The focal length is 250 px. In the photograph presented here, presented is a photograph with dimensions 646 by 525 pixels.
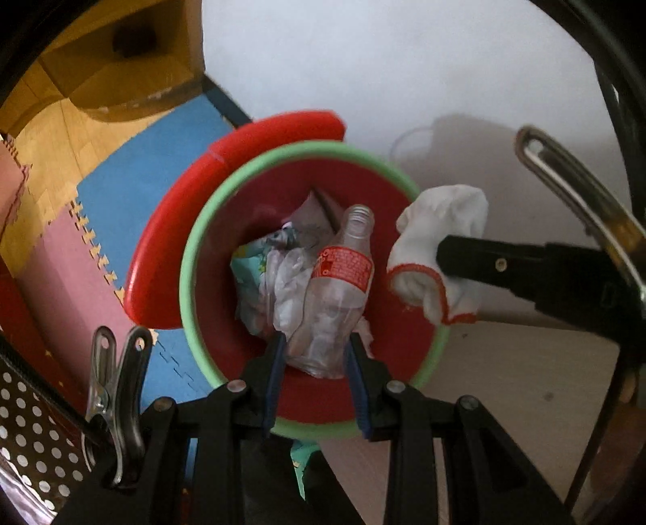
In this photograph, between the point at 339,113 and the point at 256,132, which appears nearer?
the point at 256,132

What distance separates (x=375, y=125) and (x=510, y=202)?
209mm

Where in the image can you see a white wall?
[404,61]

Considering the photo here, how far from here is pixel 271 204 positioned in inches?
10.21

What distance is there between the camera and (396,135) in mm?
282

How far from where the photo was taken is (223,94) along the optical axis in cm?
51.9

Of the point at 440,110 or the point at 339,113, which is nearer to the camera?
the point at 440,110

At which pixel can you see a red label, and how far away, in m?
(343, 275), 0.127 m

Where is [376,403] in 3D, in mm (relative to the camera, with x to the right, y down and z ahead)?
(22, 44, 74)

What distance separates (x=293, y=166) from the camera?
19.6cm

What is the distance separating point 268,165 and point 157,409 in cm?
17.5

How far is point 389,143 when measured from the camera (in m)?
0.304

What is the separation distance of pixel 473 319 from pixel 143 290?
8.57 inches

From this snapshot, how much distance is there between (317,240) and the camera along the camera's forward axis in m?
0.285

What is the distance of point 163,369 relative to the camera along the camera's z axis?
56.9 centimetres

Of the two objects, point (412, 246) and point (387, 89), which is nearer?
point (412, 246)

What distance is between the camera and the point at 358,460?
0.957ft

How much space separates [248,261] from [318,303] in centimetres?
18.2

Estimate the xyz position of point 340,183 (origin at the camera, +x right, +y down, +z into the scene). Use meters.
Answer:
(0.027, -0.092, 0.236)

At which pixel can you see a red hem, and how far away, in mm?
(443, 300), 92 mm
